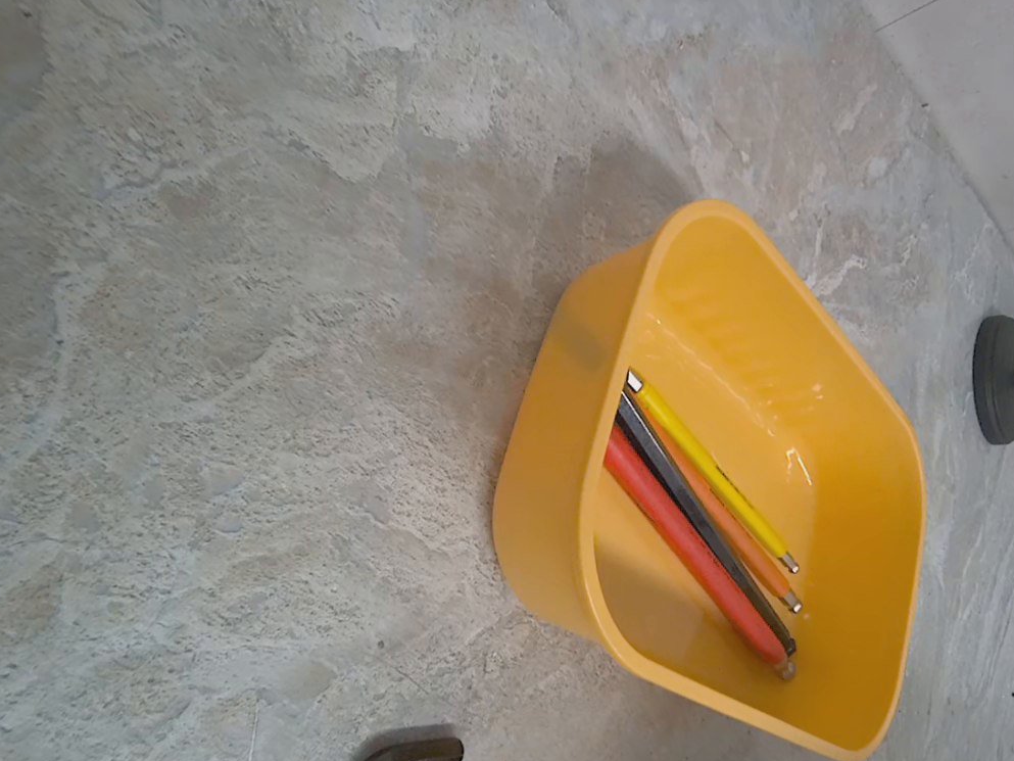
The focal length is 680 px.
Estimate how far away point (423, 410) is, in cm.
23.5
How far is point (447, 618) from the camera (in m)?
0.241
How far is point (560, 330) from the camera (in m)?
0.256
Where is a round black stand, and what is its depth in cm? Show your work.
Position in the image: (1000, 359)
Opposite edges: (1001, 316), (1001, 443)
Size in the image = 443 - 316 = 127 px
Physical size: about 10.9 cm
Depth = focal length * physical size / size in the image = 680 * 10.9 / 127 = 58.4 cm
